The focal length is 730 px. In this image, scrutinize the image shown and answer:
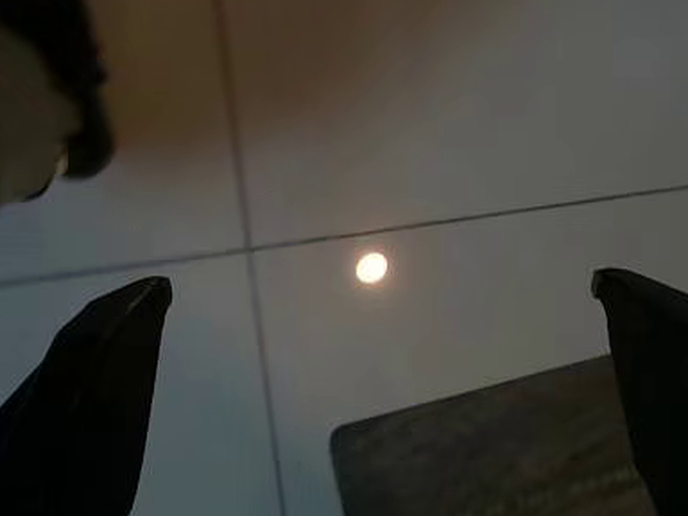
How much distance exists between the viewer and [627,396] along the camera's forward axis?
0.108 meters

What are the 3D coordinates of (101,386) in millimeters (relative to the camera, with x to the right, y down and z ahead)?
(-28, 14, 83)

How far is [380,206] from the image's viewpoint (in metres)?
0.656

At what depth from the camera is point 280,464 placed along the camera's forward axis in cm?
73.7

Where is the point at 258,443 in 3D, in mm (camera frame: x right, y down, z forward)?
(-83, 179, 724)

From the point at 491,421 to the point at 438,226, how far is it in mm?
228

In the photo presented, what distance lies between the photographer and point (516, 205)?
0.685 m

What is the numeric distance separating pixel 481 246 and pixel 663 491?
0.604 meters

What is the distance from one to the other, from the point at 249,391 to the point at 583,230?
356mm

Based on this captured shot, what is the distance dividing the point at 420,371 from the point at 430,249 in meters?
0.127

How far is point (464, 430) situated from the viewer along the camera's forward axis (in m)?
0.769

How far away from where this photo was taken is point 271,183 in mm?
626

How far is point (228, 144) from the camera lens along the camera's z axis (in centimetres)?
60.7

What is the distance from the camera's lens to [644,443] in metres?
0.103

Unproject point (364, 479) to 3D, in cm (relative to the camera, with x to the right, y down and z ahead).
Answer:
(2.1, 22.4, 76.4)

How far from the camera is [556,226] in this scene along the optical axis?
0.703m

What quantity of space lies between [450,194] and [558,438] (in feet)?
1.012

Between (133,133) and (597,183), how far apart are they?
0.428 metres
